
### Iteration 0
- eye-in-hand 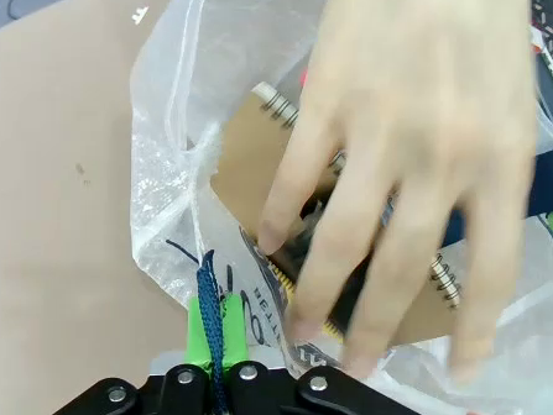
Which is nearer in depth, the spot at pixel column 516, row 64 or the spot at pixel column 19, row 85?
The spot at pixel column 516, row 64
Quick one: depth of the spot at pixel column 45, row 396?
32.2 cm
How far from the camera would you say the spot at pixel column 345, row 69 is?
15.3 cm

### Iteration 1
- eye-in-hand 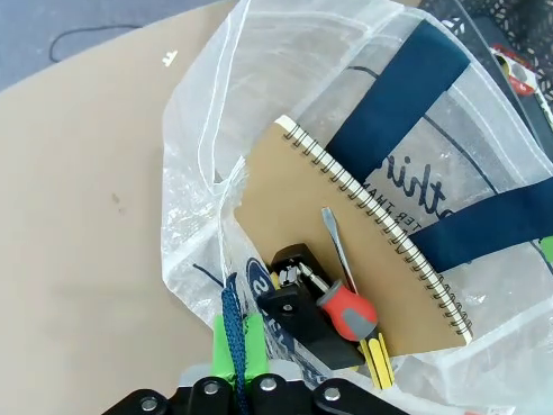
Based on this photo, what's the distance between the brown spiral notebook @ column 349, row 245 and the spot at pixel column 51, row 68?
35.8 cm
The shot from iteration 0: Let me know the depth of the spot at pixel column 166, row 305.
35.7 cm
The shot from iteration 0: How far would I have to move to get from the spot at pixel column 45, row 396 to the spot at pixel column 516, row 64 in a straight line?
39.9 cm

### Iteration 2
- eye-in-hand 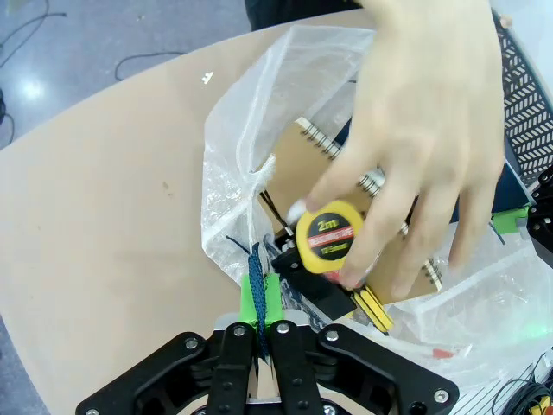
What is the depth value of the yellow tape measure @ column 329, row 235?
21.8 cm
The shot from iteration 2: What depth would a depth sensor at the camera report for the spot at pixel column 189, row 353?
9.3 cm

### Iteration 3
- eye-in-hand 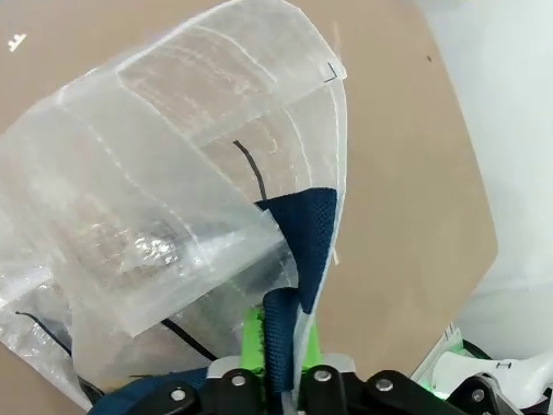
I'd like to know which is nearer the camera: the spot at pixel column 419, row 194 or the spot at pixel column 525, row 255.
The spot at pixel column 419, row 194
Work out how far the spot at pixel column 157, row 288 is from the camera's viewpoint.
14.0 cm
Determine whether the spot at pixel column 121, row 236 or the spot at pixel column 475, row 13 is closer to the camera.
The spot at pixel column 121, row 236
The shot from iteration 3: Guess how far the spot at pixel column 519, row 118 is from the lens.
110.9 cm
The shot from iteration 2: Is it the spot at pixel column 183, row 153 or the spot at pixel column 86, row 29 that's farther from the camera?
The spot at pixel column 86, row 29
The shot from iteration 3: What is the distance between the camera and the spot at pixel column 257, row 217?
14.1 cm
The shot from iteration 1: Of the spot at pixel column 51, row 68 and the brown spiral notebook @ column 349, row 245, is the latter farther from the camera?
No
